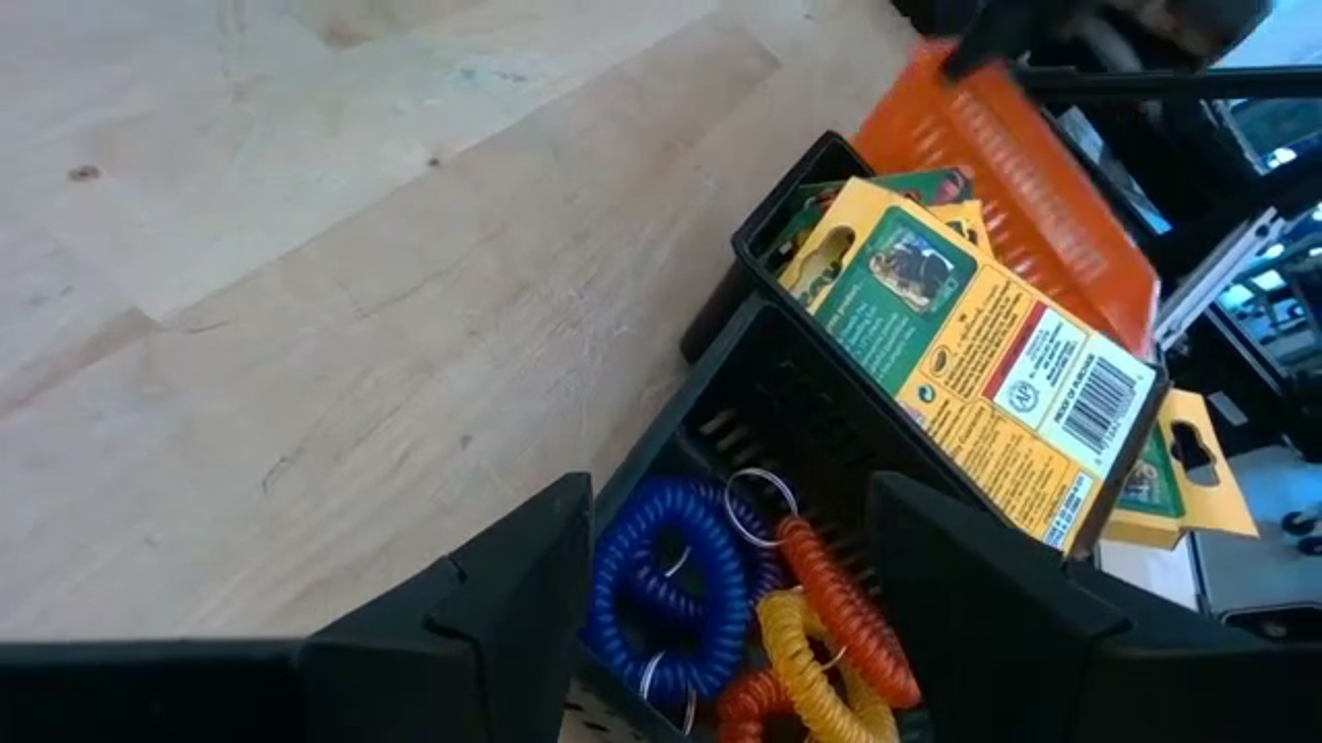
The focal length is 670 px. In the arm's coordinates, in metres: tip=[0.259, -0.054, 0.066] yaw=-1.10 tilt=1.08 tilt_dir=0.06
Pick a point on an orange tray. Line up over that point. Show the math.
Orange tray: pixel (971, 124)
Where the gripper would land: (523, 598)
Gap right in the image ≈ 0.141 m
Gap up in the image ≈ 0.203 m
Image right, in the arm's axes = (cos(yaw), sin(yaw)) = (cos(-1.10), sin(-1.10)) = (0.454, -0.891)
Image up, in the arm's axes = (-sin(yaw), cos(yaw)) = (0.891, 0.454)
Move = gap right × image right + gap up × image up = 0.141 × (0.454, -0.891) + 0.203 × (0.891, 0.454) = (0.245, -0.033) m
New position = tip + move = (0.259, -0.054) + (0.245, -0.033) = (0.504, -0.087) m
Distance to move = √(0.245² + (-0.033)²) = 0.247 m
Already lined up (within 0.02 m)? 0.247 ≥ 0.02, so no
